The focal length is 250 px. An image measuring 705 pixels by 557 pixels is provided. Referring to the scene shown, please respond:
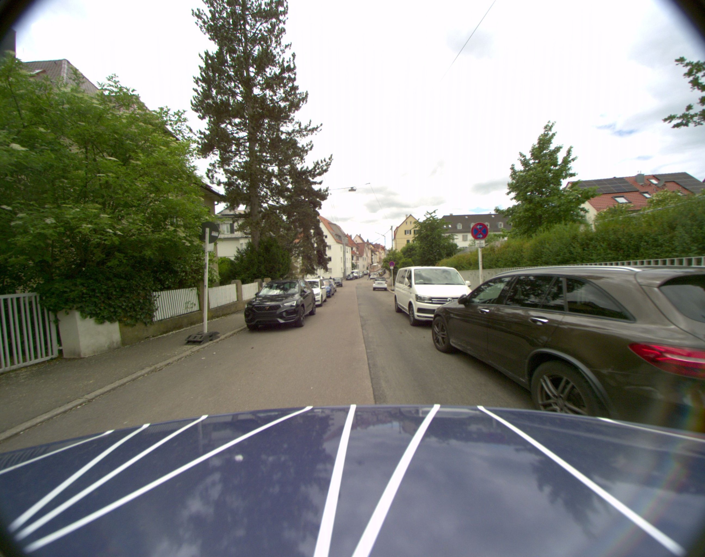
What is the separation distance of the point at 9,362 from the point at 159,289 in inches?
172

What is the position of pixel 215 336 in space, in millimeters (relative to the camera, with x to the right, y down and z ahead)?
(-4308, 1711, 7698)

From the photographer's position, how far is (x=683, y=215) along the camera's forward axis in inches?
180

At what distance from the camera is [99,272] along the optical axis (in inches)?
242

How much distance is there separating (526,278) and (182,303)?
11.7 metres

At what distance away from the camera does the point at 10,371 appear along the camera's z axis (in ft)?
14.4

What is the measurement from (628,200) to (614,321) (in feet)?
141

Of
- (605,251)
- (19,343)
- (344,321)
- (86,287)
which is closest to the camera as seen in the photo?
(19,343)

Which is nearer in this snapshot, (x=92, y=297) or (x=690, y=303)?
(x=690, y=303)

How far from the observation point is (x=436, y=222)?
41.4 metres

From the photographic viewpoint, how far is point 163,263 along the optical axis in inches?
287

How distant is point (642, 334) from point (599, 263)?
588cm

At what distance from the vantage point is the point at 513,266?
9393 mm

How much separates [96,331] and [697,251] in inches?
467

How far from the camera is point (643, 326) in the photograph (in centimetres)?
181

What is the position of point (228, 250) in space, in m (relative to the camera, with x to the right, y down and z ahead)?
(-18.48, -4.49, 36.63)

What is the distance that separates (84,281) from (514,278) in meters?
12.6

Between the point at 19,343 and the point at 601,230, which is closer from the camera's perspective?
the point at 19,343

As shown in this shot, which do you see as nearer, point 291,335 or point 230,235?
point 291,335

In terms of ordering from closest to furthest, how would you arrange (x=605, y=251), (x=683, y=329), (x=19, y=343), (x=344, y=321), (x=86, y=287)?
(x=683, y=329)
(x=19, y=343)
(x=86, y=287)
(x=605, y=251)
(x=344, y=321)

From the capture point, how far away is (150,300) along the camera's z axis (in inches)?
267

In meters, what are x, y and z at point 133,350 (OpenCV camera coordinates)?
(-5.53, 1.74, 6.20)

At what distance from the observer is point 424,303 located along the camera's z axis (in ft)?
23.8
